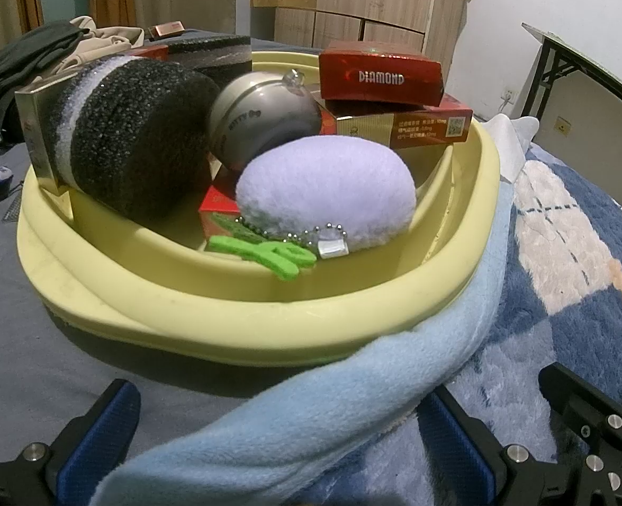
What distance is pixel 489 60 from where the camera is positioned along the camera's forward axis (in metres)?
1.33

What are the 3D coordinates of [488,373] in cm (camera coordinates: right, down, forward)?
(6.7, 4.2, 10.3)

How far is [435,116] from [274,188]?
3.61 inches

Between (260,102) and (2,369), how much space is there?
13.4 centimetres

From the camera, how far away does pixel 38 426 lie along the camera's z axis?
0.07m

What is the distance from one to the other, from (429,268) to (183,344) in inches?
2.86

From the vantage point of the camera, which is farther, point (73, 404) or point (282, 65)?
point (282, 65)

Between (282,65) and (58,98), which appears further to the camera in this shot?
(282,65)

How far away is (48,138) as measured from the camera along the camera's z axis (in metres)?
0.08

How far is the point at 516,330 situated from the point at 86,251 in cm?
15.6

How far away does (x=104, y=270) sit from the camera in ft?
0.25

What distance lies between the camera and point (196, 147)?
0.351 ft

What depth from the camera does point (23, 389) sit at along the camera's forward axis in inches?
2.95

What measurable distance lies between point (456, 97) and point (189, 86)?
191.4 cm

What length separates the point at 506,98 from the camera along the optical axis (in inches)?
54.09

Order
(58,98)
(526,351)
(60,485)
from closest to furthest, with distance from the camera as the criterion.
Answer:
(60,485), (58,98), (526,351)

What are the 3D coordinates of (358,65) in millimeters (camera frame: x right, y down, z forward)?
(19, -68, 105)

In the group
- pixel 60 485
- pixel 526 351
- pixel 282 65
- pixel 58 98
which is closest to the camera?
pixel 60 485

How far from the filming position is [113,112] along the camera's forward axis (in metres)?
0.08

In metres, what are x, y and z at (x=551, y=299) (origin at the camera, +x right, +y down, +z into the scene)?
(0.113, 0.017, 0.122)

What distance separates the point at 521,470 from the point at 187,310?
90mm

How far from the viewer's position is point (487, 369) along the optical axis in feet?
0.34
